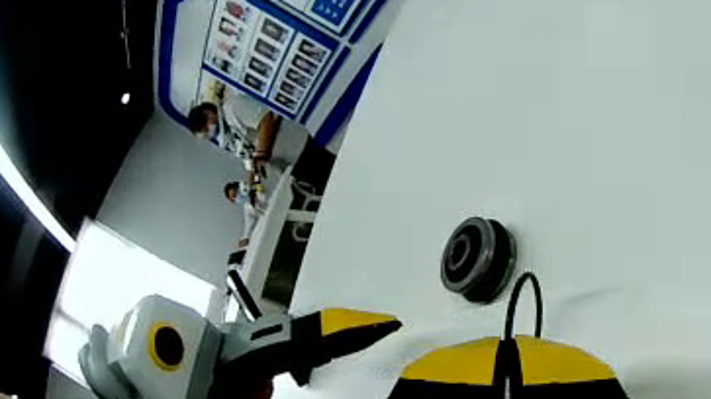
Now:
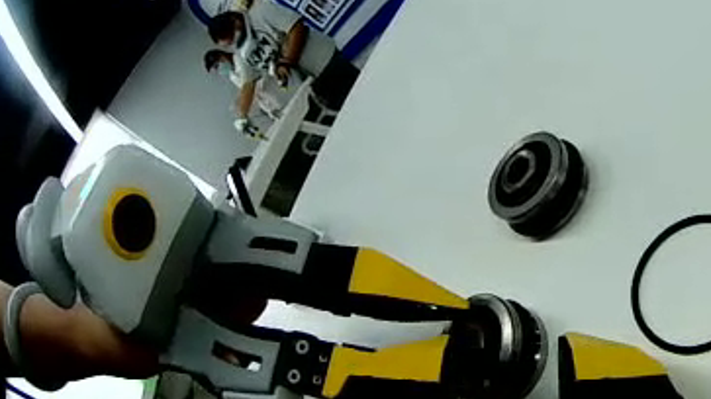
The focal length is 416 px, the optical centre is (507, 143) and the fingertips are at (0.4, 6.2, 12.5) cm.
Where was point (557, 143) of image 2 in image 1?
[485, 224]
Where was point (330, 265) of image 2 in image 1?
[306, 328]
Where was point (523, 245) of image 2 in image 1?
[474, 309]
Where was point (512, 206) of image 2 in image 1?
[457, 281]
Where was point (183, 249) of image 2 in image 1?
[205, 358]
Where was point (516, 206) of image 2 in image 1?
[460, 280]
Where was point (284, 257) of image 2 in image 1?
[277, 335]
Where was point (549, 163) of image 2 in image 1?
[480, 242]
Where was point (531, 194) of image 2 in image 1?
[470, 269]
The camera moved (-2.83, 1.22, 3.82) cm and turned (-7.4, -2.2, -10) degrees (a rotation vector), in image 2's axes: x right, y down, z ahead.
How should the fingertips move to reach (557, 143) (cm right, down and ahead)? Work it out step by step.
Same point in image 1: (485, 224)
Lens distortion: small
Without the rotation = (485, 224) rotated by (7.4, 2.2, 10) degrees = (492, 166)
Parallax in x = 492 - 557 = -65 px
Pixels from centre = 492 - 507 = -15 px
Depth = (focal length · move right - pixels from centre · move ahead) / parallax = (416 · (-2.83) - (-15) · 3.82) / (-65) = (-1177.28 - (-57.3)) / (-65) = -1119.98 / (-65) = 17.2 cm
Right of the camera = (x - centre x) · depth / focal length = (557 - 507) · 17.2 / 416 = 2.1 cm
Down from the camera = (y - centre y) · depth / focal length = (143 - 143) · 17.2 / 416 = 0.0 cm
Offset = (right, down, depth) - fingertips = (2.1, 0.0, 17.2) - (0.4, 6.2, 12.5) = (1.7, -6.2, 4.7) cm
Between the fingers? no
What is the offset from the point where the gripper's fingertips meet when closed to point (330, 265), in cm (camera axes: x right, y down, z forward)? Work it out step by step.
Same point in image 1: (306, 328)
Lens distortion: too large to triangulate
Estimated depth ≈ 14.9 cm
Right of the camera ≈ -7.0 cm
Down from the camera ≈ 4.8 cm
Offset = (right, down, depth) - fingertips = (-7.0, 4.8, 14.9) - (0.4, 6.2, 12.5) = (-7.4, -1.4, 2.4) cm
Between the fingers? no
